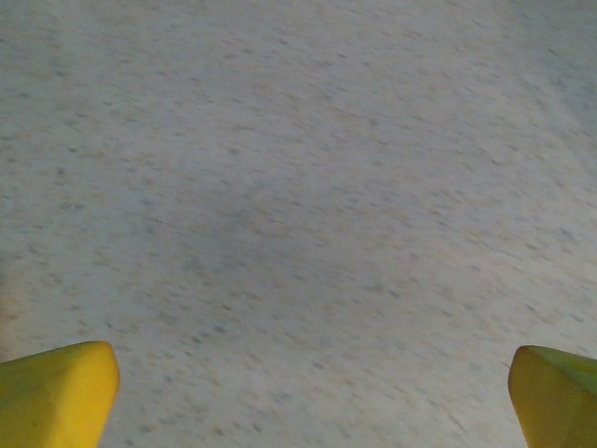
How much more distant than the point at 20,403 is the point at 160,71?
~21.4 centimetres
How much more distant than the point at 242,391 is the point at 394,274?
~2.9 centimetres
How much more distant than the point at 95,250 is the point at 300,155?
~3.4 centimetres
